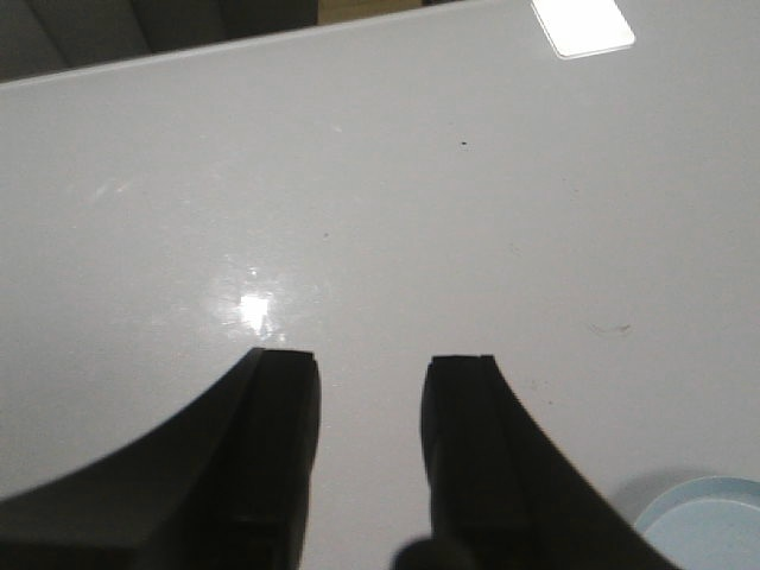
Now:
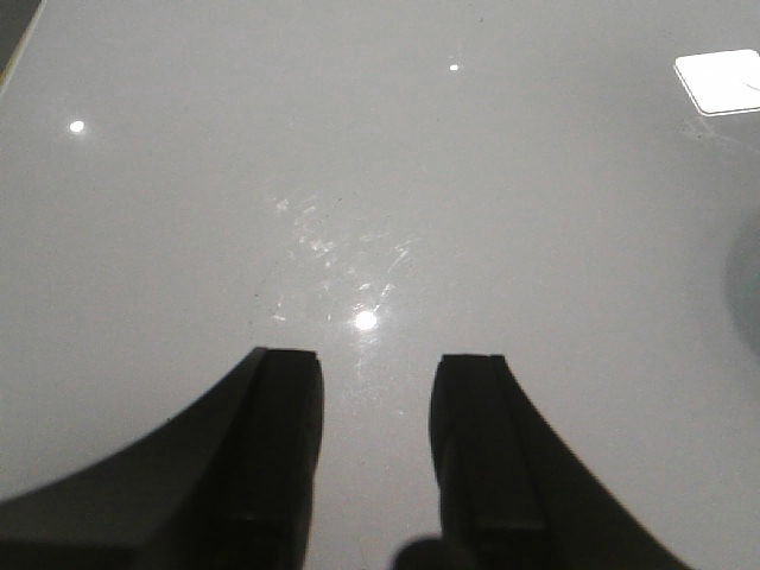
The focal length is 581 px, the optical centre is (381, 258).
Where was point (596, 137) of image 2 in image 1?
hidden
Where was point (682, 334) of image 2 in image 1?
out of view
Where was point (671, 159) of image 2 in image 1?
hidden
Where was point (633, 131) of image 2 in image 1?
hidden
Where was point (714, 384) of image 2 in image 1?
out of view
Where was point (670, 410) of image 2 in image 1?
out of view
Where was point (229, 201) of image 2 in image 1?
hidden
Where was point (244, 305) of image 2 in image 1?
out of view
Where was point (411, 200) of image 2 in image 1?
hidden
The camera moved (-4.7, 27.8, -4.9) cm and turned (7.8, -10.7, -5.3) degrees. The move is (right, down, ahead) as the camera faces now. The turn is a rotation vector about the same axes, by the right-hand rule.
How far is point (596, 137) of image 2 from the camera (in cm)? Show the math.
Match in image 1: hidden, so can't triangulate
Depth by eye ≈ 45.6 cm
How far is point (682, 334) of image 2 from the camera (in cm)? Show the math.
Match in image 1: out of view, so can't triangulate
Depth by eye ≈ 35.3 cm
